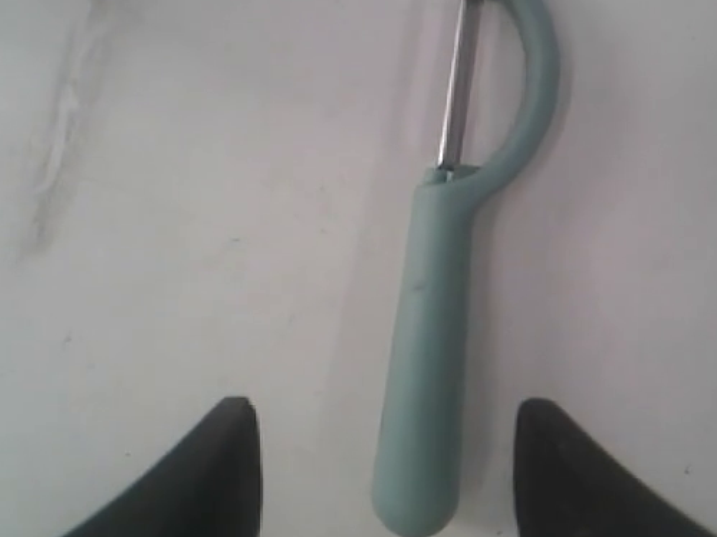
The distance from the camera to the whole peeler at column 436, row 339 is 19.0 cm.
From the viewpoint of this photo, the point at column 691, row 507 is 21.4 cm away.
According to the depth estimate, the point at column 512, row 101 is 20.0 cm from the camera.
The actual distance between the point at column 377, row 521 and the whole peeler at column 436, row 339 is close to 6.4 cm.
